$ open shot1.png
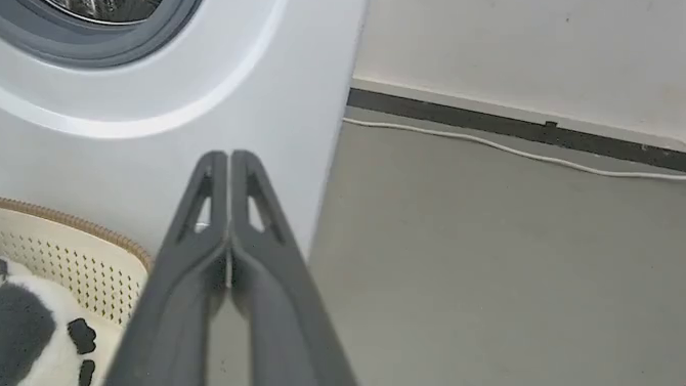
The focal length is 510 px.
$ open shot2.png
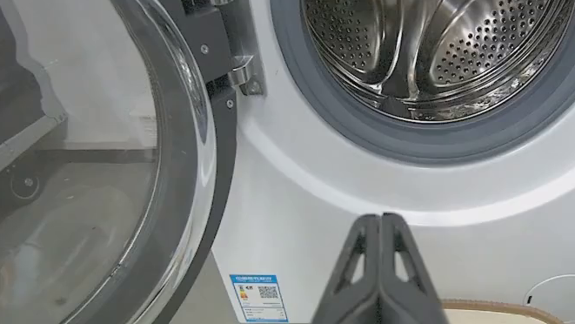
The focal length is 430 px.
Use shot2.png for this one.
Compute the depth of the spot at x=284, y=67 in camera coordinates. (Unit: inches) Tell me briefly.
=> Looks like 18.5 inches.
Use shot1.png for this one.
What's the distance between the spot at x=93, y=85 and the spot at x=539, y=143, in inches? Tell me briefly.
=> About 34.1 inches.
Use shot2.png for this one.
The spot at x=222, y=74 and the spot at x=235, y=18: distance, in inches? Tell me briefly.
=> Roughly 2.4 inches.
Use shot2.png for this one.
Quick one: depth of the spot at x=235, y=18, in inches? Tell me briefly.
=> Close to 17.5 inches.
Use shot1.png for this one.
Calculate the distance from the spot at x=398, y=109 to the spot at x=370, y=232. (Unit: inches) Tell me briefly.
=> About 13.3 inches, straight-line.
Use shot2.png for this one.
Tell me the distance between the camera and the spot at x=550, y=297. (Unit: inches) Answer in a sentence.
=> The depth is 20.8 inches.
